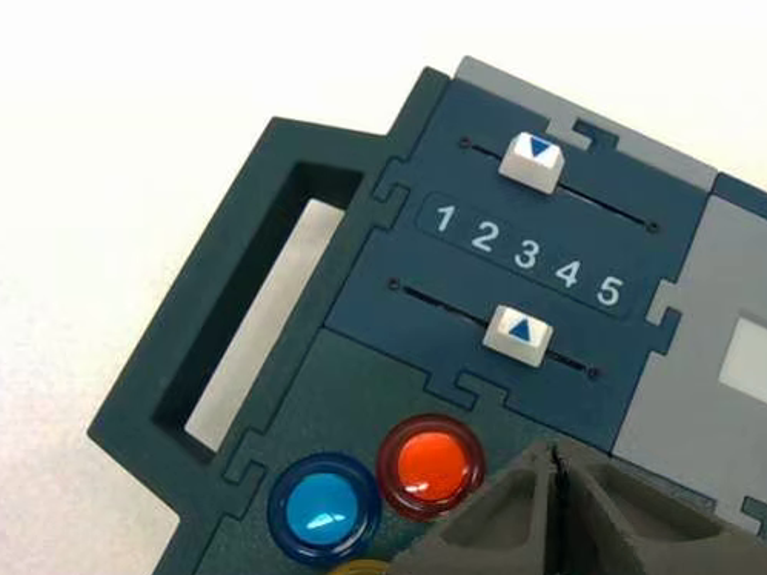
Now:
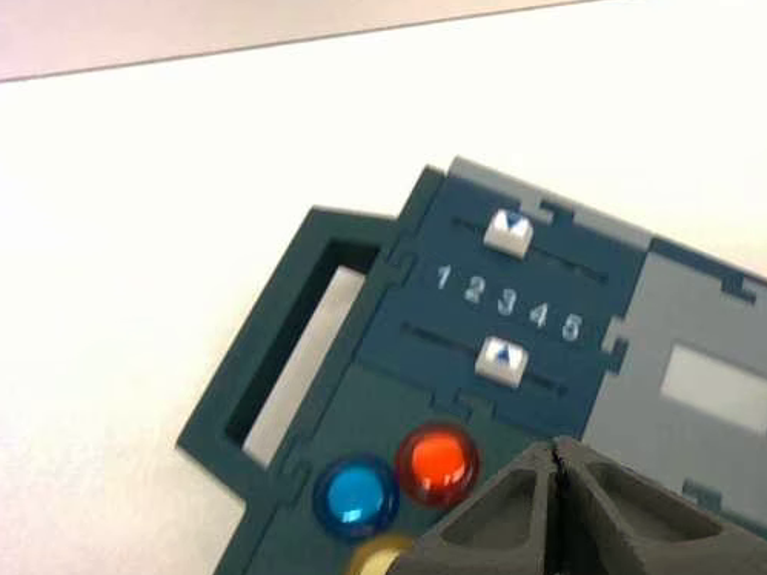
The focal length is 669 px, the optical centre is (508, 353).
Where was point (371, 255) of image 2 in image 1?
[351, 185]
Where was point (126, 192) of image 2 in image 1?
[50, 90]
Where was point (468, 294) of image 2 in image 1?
[476, 242]
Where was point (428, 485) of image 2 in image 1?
[418, 495]
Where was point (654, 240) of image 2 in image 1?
[718, 180]
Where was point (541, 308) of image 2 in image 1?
[571, 264]
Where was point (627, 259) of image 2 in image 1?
[684, 202]
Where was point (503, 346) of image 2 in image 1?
[521, 315]
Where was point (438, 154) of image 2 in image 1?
[440, 57]
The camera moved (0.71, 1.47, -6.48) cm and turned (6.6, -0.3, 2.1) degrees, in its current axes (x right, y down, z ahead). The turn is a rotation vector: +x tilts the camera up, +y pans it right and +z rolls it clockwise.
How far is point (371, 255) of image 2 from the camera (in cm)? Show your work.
Same point in image 1: (351, 185)
Lens distortion: small
With the camera's turn undone = (351, 185) rotated by (-6.6, 0.3, -2.1) degrees = (353, 271)
Disparity in x = 353 − 371 = -18 px
Pixels from centre = 353 − 508 = -155 px
Depth = (focal length × move right − pixels from centre × move ahead) / disparity = (669 × 0.71 − (-155) × (-6.48)) / (-18) = (474.99 − 1004.4) / (-18) = -529.41 / (-18) = 29.4 cm
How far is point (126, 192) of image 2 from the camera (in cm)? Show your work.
Same point in image 1: (50, 90)
Lens distortion: small
With the camera's turn undone = (50, 90) rotated by (-6.6, 0.3, -2.1) degrees = (64, 192)
Disparity in x = 64 − 126 = -62 px
Pixels from centre = 64 − 508 = -444 px
Depth = (focal length × move right − pixels from centre × move ahead) / disparity = (669 × 0.71 − (-444) × (-6.48)) / (-62) = (474.99 − 2877.12) / (-62) = -2402.13 / (-62) = 38.7 cm
